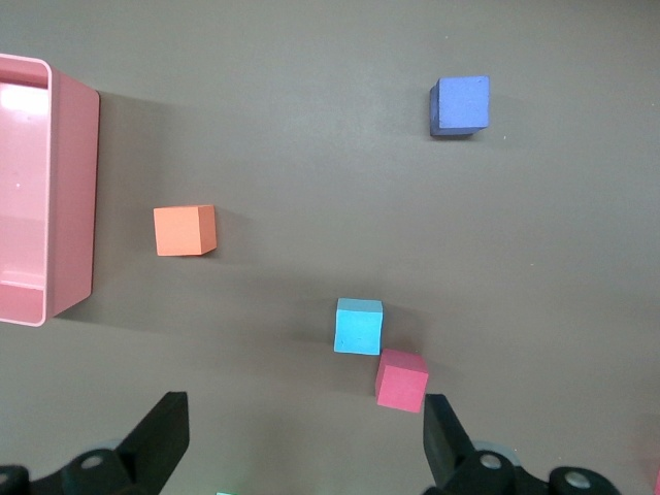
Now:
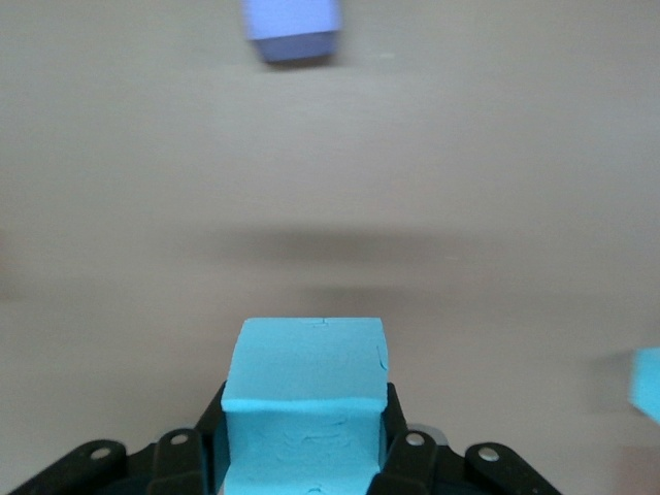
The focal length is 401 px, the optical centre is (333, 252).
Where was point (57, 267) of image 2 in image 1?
[282, 245]
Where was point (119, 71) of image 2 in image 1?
[344, 133]
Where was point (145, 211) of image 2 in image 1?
[344, 216]
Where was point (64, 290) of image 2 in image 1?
[283, 260]
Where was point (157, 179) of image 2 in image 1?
[355, 197]
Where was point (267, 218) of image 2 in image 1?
[418, 227]
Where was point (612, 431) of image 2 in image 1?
[636, 400]
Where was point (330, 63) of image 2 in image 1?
[470, 139]
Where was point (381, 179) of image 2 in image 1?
[492, 210]
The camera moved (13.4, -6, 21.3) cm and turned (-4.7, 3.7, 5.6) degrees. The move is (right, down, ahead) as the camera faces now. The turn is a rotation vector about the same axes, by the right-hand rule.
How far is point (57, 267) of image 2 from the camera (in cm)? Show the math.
Match in image 1: (282, 245)
Lens distortion: small
Without the rotation = (282, 245) rotated by (4.7, -3.7, -5.6) degrees = (253, 218)
Parallax in x = 253 − 57 = 196 px
Pixels from centre = 253 − 333 = -80 px
Depth = (focal length × move right − pixels from centre × move ahead) / parallax = (401 × 13.4 − (-80) × 21.3) / 196 = (5373.4 − (-1704)) / 196 = 7077.4 / 196 = 36.1 cm
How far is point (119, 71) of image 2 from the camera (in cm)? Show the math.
Match in image 1: (344, 133)
Lens distortion: small
Without the rotation = (344, 133) rotated by (4.7, -3.7, -5.6) degrees = (304, 97)
Parallax in x = 304 − 119 = 185 px
Pixels from centre = 304 − 333 = -29 px
Depth = (focal length × move right − pixels from centre × move ahead) / parallax = (401 × 13.4 − (-29) × 21.3) / 185 = (5373.4 − (-617.7)) / 185 = 5991.1 / 185 = 32.4 cm
